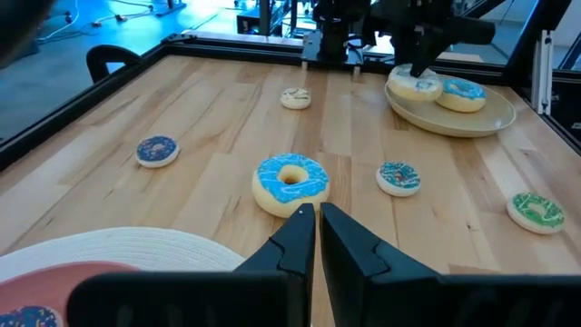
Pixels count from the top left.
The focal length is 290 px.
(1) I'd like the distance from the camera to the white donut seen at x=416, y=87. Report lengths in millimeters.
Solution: about 438 mm
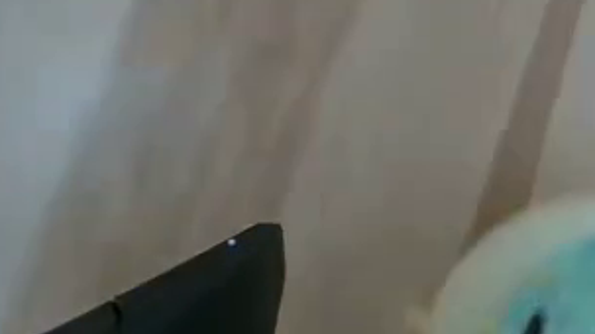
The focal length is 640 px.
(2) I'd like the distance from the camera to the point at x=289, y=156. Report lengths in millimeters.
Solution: about 150 mm
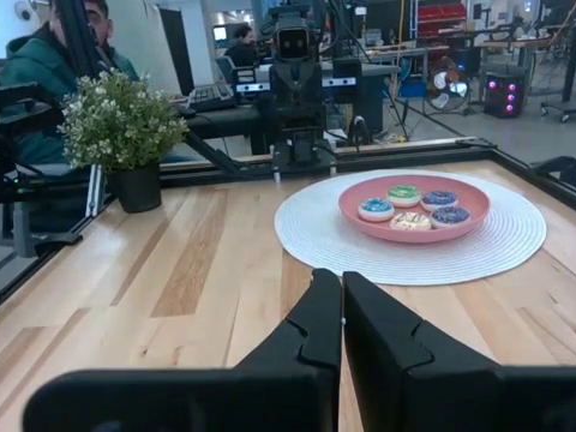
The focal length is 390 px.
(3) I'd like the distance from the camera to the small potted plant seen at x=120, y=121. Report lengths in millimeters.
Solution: about 561 mm
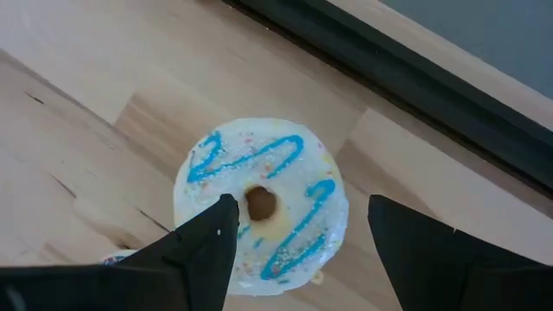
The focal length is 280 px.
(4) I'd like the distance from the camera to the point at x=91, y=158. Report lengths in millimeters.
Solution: about 159 mm
